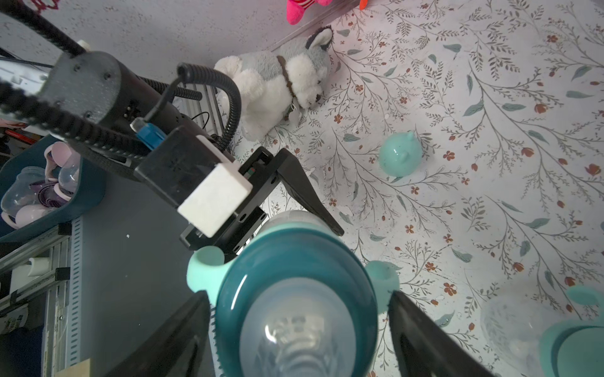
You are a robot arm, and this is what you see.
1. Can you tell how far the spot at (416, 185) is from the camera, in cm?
Close to 36.2 cm.
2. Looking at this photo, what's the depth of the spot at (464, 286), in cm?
Roughly 30.8 cm from the viewpoint.
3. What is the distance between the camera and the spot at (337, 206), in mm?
391 mm or so.
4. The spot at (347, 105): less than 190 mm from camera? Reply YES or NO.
NO
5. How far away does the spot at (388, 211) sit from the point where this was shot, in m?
0.364 m or so.
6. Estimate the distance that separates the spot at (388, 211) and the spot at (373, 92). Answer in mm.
Roughly 227 mm.
